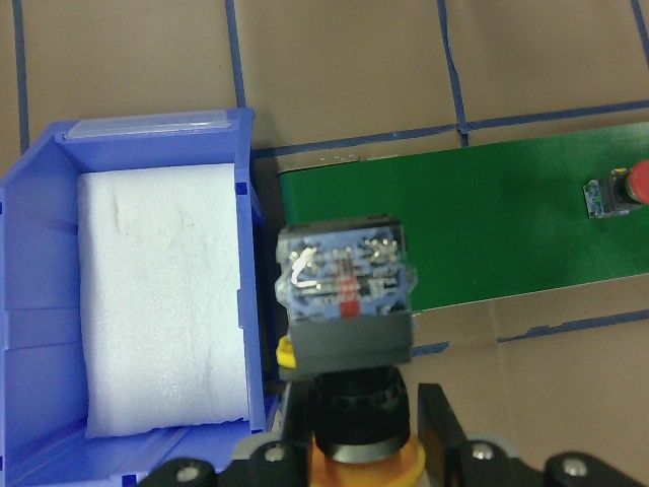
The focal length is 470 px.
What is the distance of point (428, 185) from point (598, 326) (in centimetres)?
25.6

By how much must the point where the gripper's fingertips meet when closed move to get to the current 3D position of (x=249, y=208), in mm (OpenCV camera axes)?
(-74, -87, 212)

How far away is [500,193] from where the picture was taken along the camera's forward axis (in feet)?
1.503

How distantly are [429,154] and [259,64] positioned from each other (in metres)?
0.227

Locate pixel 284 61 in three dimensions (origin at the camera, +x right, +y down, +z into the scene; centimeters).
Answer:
(-4.9, -21.1, 53.9)

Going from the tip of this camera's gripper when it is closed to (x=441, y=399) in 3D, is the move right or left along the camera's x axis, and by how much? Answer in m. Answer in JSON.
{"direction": "right", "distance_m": 0.023}

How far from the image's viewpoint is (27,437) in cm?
36.6

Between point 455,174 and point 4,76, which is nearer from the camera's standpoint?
point 455,174

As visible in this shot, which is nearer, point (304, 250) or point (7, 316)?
point (304, 250)

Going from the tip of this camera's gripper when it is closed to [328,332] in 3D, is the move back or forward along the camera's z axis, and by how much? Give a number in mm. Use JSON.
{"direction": "back", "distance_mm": 36}

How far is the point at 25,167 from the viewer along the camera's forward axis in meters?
0.397

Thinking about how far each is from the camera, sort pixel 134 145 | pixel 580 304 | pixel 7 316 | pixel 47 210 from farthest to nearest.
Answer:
pixel 580 304 > pixel 134 145 > pixel 47 210 > pixel 7 316

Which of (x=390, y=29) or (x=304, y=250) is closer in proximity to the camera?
(x=304, y=250)

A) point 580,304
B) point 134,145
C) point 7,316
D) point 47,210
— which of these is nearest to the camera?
point 7,316

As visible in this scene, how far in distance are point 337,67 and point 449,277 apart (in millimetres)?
275

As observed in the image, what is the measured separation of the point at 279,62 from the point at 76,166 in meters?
0.246

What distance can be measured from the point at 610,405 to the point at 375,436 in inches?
19.30

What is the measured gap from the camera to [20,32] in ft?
1.735

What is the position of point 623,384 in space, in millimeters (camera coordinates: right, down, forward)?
(321, 150, 508)

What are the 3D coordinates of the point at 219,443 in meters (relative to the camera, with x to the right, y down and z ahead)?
(-0.092, 0.170, 0.402)

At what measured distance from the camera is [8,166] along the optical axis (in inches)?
20.01

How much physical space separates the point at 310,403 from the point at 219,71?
1.575ft

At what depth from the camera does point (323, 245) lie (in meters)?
0.124

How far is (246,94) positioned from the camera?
531 mm

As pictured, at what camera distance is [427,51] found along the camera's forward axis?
548 mm

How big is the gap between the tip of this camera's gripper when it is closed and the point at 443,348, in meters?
0.365

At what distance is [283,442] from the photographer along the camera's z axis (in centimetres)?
11.9
